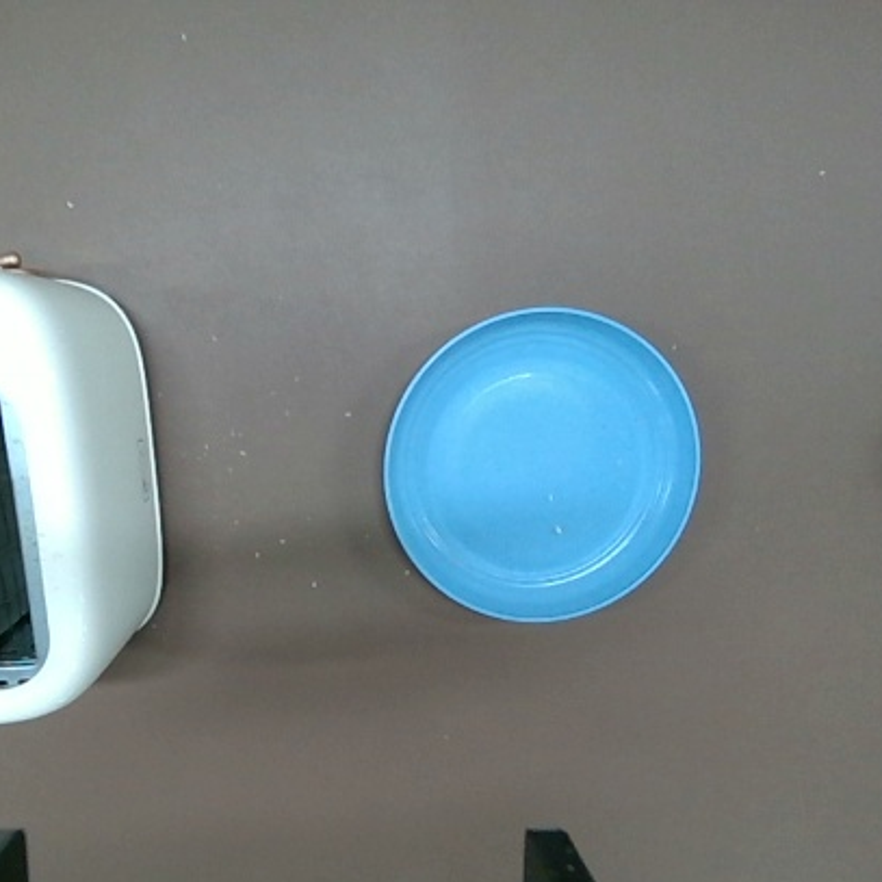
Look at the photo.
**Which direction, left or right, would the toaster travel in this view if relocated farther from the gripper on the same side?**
Left.

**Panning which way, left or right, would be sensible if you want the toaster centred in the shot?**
Left.

